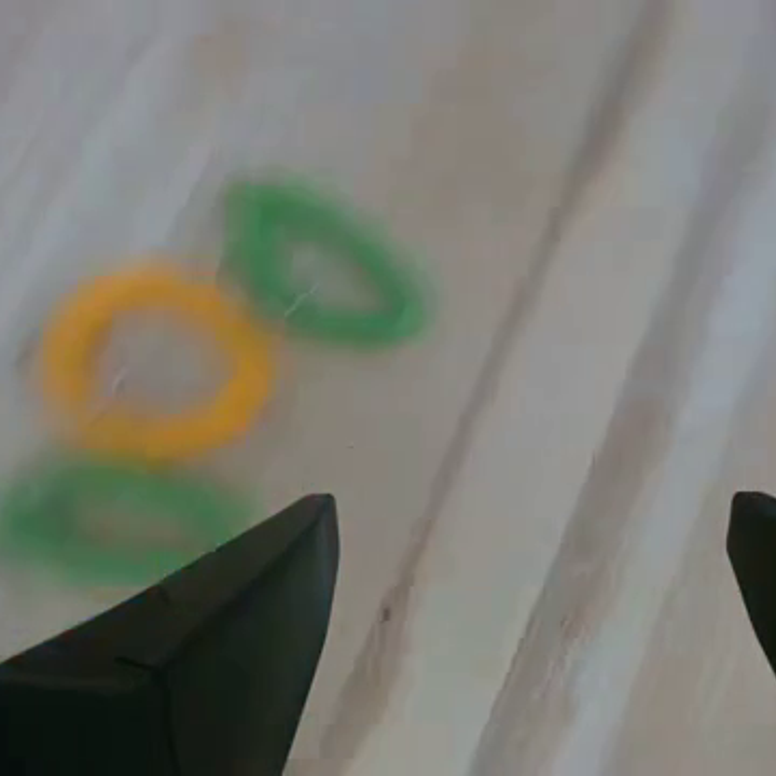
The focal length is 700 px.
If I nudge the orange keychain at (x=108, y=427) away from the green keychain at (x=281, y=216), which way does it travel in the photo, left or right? left
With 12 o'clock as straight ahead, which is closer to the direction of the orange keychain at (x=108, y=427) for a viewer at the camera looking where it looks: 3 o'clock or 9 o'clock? 9 o'clock
